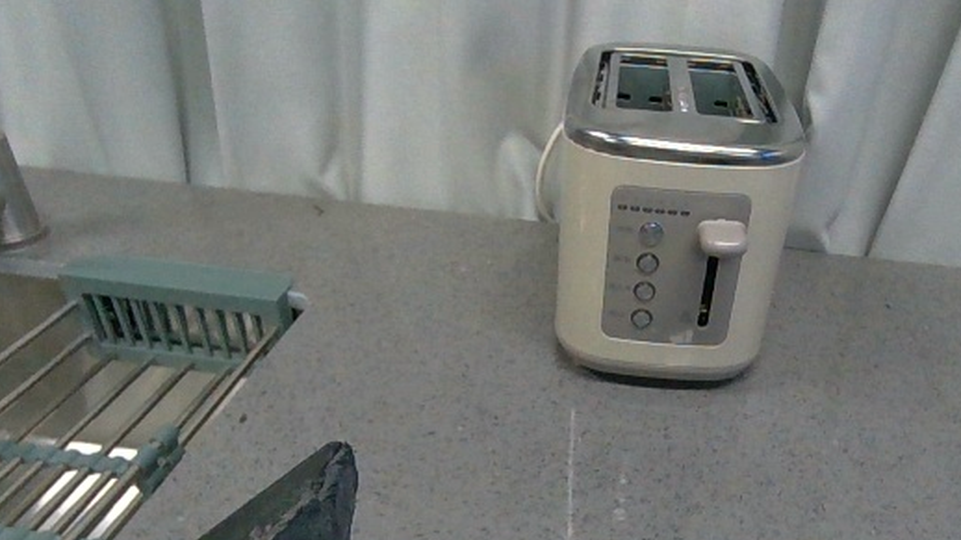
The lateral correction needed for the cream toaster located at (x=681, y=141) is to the right.
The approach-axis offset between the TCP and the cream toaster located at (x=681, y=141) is 35.1 cm.
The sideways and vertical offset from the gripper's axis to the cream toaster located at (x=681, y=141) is 4.6 cm right and 4.9 cm down.
